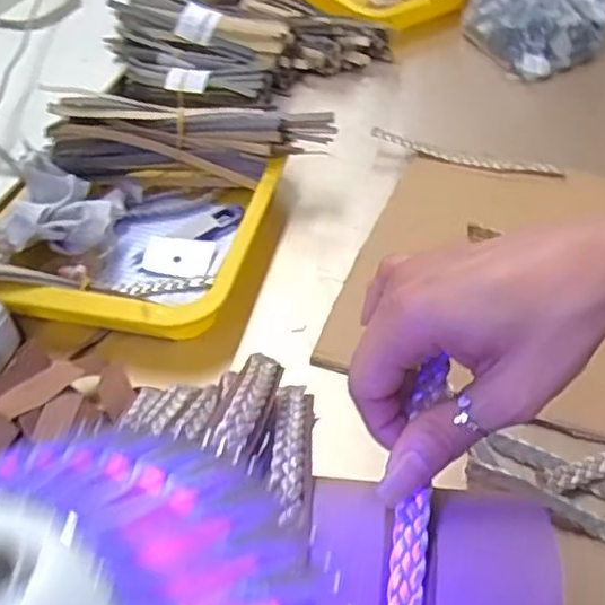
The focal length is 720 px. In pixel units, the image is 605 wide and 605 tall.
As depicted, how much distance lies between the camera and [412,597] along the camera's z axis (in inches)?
10.38

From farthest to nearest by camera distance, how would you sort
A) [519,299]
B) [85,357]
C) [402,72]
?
[402,72] → [85,357] → [519,299]

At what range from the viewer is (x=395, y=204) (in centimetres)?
58.7

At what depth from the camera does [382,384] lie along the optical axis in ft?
0.913

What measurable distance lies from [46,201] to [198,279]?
0.138 metres

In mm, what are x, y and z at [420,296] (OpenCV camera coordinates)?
(43, -3, 263)

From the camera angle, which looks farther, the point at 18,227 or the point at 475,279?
the point at 18,227

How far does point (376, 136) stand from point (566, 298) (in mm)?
421

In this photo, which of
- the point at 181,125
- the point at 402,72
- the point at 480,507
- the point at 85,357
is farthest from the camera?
the point at 402,72

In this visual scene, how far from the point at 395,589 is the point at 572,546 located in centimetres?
17.5

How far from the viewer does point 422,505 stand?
274 millimetres

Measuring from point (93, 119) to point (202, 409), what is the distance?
1.045 feet

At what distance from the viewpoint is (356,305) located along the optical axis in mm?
511

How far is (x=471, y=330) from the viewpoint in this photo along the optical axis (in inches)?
10.14

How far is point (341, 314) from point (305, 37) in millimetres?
376

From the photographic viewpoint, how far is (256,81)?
69.4 cm

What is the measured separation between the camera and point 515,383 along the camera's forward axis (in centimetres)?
25.9

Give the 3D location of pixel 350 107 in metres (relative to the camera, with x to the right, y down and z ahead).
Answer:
(0.049, -0.197, 0.712)

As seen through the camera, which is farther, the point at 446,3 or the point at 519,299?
the point at 446,3

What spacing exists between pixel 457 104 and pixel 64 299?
17.08 inches

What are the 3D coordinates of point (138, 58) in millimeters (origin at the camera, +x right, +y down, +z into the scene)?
(-167, -249, 713)

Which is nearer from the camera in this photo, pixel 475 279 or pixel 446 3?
pixel 475 279

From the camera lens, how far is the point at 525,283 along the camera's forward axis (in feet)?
0.838
